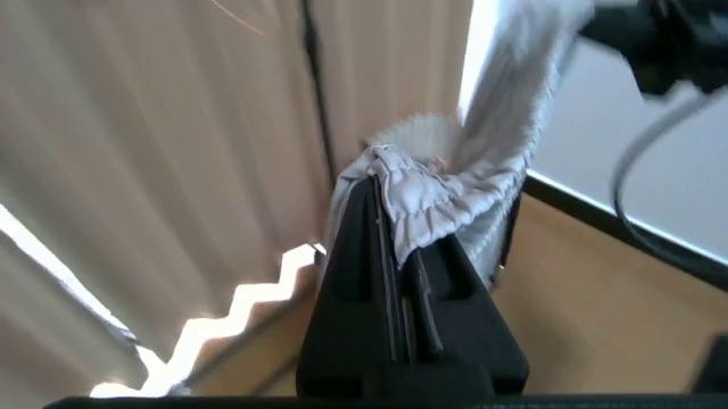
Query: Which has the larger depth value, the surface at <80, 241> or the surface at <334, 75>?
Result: The surface at <334, 75>.
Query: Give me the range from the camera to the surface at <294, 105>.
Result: 36.6 in.
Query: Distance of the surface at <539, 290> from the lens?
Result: 43.4 in.
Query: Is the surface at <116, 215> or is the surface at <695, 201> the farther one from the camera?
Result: The surface at <695, 201>.
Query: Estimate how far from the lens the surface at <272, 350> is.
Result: 41.5 in.
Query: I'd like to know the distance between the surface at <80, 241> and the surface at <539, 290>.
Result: 45.8 in.
